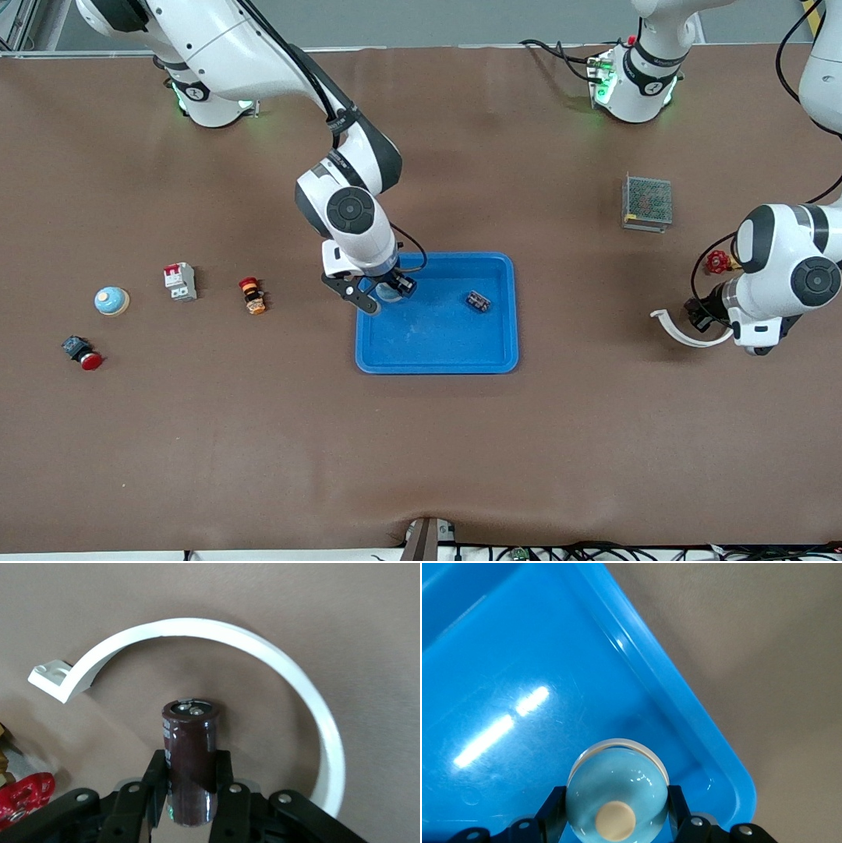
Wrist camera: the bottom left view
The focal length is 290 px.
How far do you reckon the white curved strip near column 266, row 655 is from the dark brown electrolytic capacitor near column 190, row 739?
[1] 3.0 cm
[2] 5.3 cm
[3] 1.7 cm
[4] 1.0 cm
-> 2
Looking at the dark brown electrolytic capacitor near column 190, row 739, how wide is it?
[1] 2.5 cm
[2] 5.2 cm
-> 1
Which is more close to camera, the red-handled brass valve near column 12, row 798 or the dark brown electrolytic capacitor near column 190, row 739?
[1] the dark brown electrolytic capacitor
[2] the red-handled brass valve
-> 1
